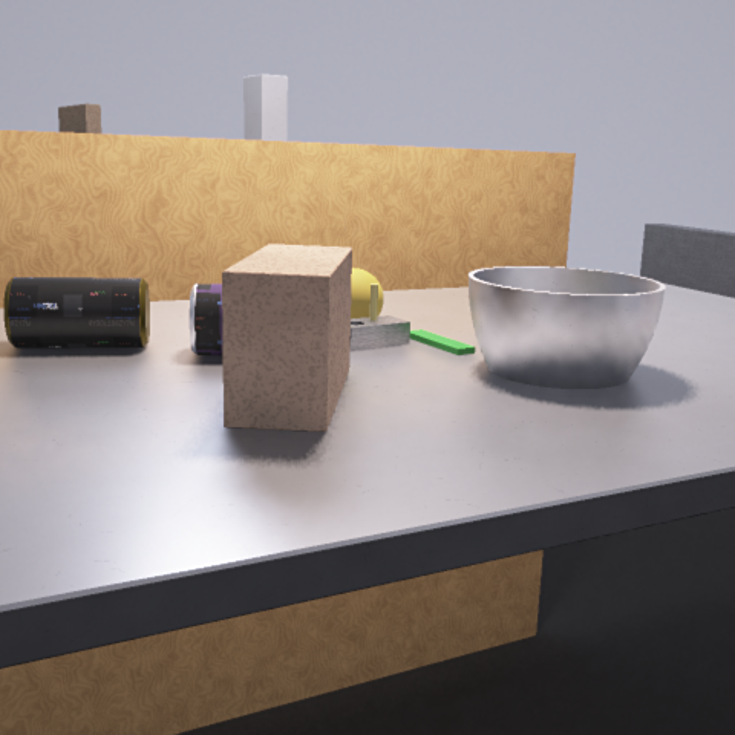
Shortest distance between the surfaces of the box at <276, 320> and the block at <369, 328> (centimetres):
8.3 cm
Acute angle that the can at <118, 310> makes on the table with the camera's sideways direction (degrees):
9°
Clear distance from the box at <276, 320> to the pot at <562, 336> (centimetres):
10.7 cm
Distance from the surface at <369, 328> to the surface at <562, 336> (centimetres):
22.2 cm
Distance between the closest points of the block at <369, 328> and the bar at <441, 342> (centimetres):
1.3 cm
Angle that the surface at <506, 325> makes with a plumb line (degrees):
12°
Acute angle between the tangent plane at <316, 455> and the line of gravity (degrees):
90°
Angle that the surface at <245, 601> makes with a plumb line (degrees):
0°
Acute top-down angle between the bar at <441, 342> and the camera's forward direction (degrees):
32°
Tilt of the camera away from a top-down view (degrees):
76°
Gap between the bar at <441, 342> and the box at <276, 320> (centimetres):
12.9 cm
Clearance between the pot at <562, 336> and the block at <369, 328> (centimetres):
8.7 cm
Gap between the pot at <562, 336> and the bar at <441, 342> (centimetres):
2.3 cm
